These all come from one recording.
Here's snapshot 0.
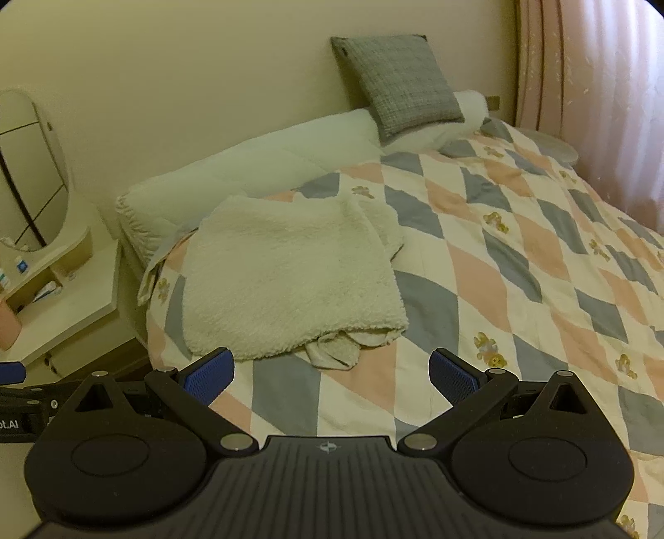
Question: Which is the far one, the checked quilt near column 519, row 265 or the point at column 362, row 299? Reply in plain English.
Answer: The checked quilt near column 519, row 265 lies farther out.

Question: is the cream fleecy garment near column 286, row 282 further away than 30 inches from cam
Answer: No.

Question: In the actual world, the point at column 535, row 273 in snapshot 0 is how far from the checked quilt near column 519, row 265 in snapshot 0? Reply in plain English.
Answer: Somewhere around 2 inches.

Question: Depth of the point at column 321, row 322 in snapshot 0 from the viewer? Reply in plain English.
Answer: I'd say 19 inches.

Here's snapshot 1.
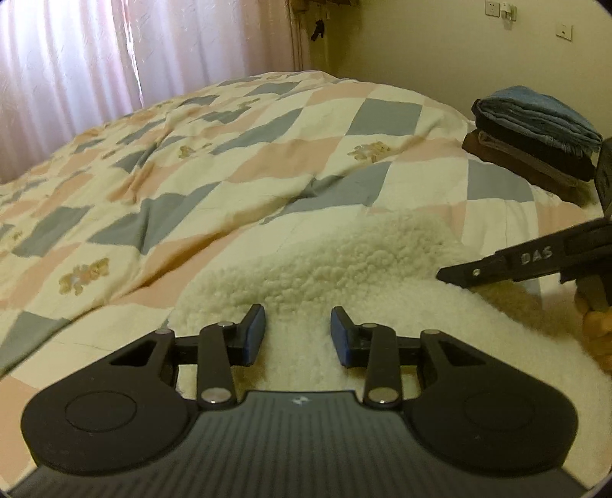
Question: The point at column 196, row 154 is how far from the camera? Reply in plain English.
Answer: 20 inches or so.

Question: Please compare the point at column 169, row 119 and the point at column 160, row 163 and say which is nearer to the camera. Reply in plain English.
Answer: The point at column 160, row 163 is closest.

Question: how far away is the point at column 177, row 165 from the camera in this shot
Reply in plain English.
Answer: I'd say 19 inches.

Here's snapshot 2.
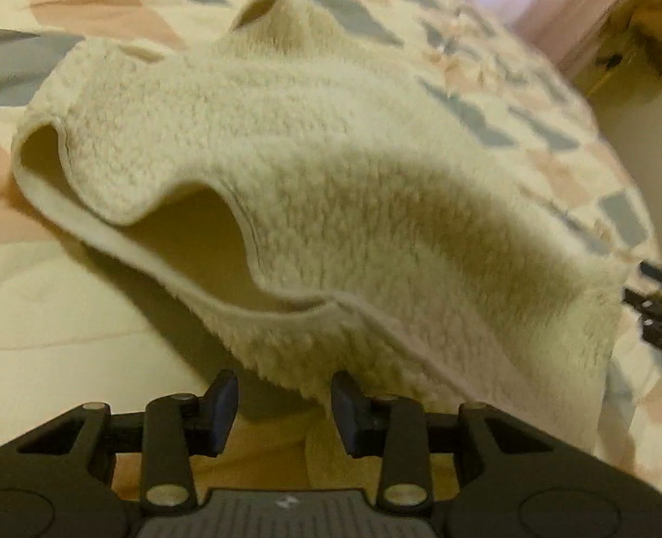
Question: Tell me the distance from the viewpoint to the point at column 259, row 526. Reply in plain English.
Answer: 2 inches, roughly.

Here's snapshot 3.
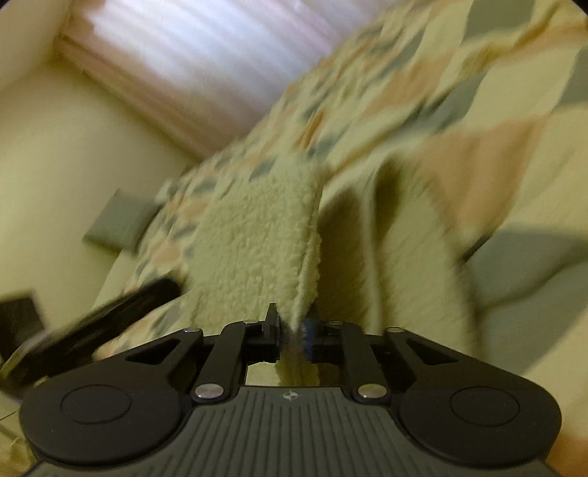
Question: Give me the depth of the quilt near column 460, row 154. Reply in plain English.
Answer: 9 inches or so.

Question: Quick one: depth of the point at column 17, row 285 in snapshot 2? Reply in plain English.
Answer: It's 6 inches away.

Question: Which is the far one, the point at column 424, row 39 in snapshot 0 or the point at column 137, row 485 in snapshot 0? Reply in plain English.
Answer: Probably the point at column 424, row 39 in snapshot 0.

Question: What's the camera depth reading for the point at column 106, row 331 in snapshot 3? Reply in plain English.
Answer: It's roughly 6 inches from the lens.

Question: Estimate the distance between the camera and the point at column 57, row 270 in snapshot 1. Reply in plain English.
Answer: Approximately 11 inches.

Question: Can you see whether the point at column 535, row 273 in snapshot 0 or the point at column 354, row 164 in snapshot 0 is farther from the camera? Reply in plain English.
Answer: I'd go with the point at column 354, row 164 in snapshot 0.

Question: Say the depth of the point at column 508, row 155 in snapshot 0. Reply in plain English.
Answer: Close to 33 inches.

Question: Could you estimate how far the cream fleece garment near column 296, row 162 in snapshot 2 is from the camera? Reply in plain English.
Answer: Its depth is about 6 inches.

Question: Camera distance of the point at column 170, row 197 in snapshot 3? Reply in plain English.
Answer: I'd say 61 inches.

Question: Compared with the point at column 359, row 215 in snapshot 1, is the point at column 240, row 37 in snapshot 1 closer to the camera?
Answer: No.

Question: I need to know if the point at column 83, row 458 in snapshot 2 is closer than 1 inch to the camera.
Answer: No.

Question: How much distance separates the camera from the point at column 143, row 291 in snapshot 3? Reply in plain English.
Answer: Estimated at 8 inches.

